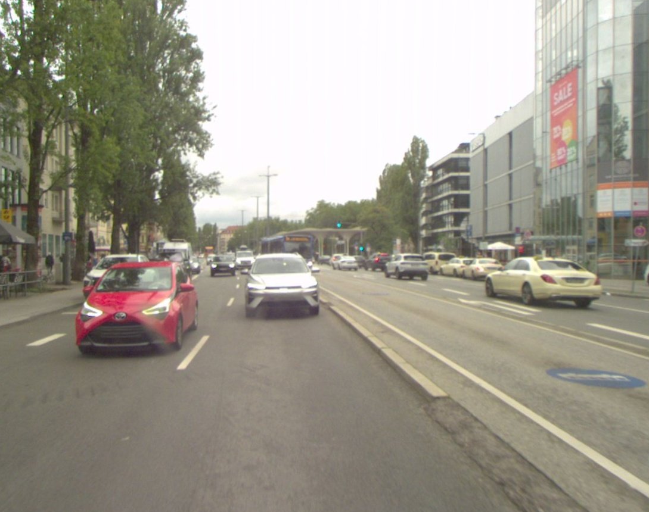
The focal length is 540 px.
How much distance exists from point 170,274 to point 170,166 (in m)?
29.4

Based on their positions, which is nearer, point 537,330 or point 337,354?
point 337,354

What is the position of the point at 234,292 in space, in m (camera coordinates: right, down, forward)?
(-3.95, 1.55, 22.78)

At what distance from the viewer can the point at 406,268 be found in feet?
106

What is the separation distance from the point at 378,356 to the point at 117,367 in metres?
3.93

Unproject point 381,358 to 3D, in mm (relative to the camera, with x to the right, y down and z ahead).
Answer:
(790, 1529, 8159)

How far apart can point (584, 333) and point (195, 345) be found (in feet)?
28.2

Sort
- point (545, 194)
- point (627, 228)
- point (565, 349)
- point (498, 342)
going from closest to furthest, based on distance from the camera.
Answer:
point (565, 349) → point (498, 342) → point (627, 228) → point (545, 194)

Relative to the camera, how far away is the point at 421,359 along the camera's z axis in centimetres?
821

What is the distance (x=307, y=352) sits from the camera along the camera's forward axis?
9.27 metres

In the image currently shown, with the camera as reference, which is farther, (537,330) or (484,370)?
(537,330)

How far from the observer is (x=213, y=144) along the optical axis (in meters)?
49.5

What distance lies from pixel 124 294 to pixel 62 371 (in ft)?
8.00

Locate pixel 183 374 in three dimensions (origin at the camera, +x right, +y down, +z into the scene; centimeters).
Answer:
(-204, 167, 751)

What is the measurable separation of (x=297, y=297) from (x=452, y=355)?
5228mm

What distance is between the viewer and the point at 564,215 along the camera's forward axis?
44.3 m

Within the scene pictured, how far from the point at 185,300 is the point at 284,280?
453cm

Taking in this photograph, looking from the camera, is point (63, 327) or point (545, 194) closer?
point (63, 327)

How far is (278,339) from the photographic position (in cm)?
1033

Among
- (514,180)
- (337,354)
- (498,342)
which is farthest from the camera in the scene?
(514,180)

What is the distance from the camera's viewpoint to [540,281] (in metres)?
16.7

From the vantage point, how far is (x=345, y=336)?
10803mm

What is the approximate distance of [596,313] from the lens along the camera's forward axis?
16638 millimetres
